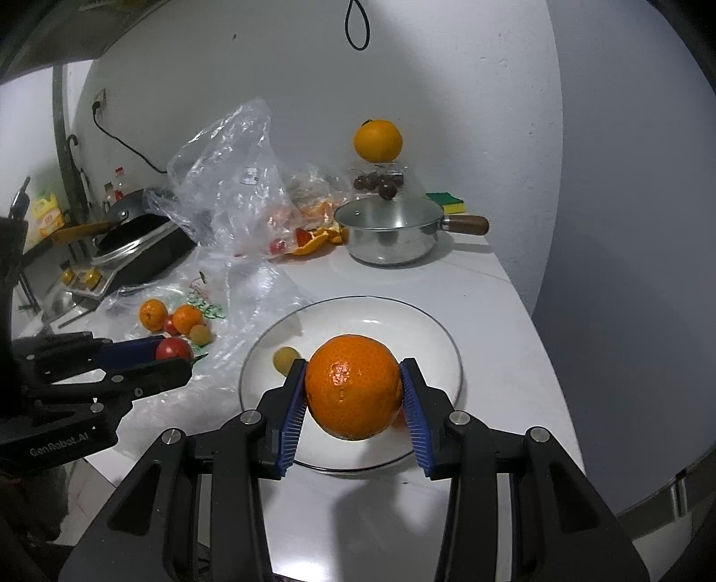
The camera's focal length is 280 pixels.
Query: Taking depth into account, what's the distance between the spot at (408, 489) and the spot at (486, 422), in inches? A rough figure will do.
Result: My estimate is 3 in.
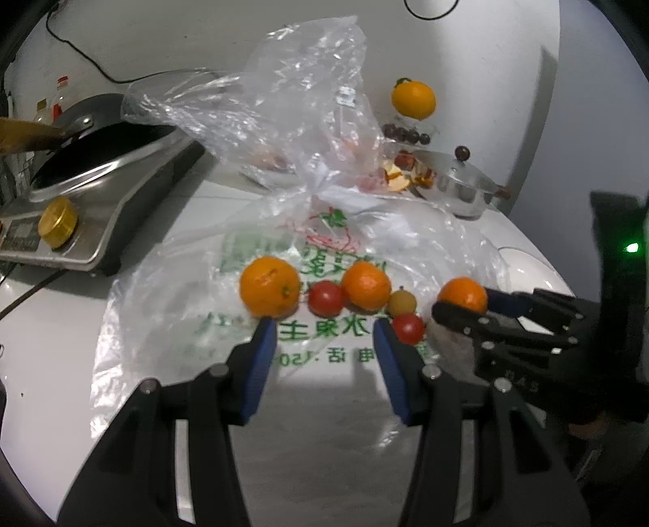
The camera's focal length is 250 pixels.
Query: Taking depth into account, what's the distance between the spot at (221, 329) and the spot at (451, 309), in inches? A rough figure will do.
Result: My estimate is 7 in.
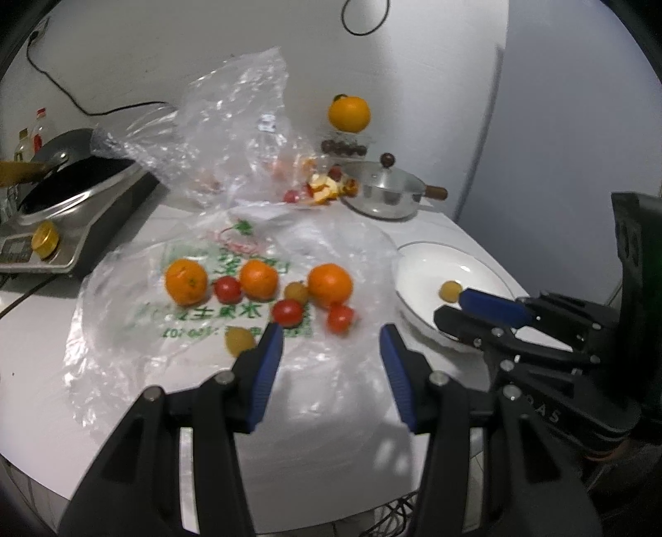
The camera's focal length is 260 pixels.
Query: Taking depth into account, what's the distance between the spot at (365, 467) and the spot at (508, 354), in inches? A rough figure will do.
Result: My estimate is 5 in.
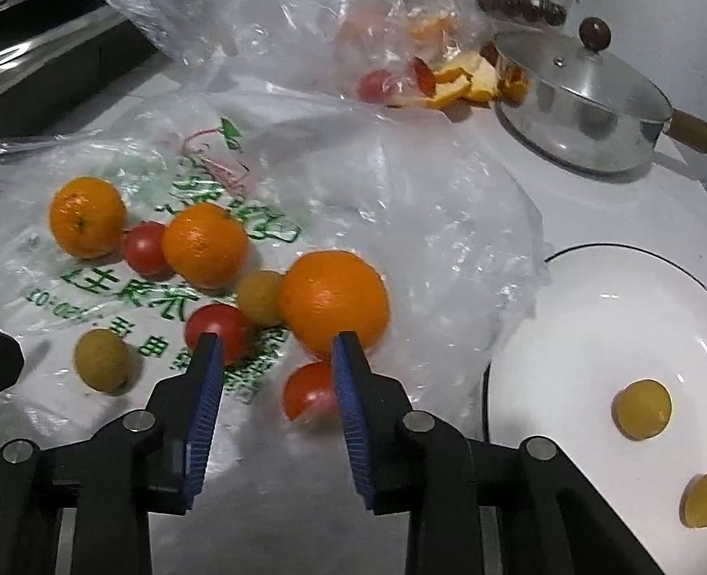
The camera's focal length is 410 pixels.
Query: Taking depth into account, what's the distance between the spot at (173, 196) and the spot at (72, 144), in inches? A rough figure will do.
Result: My estimate is 3 in.
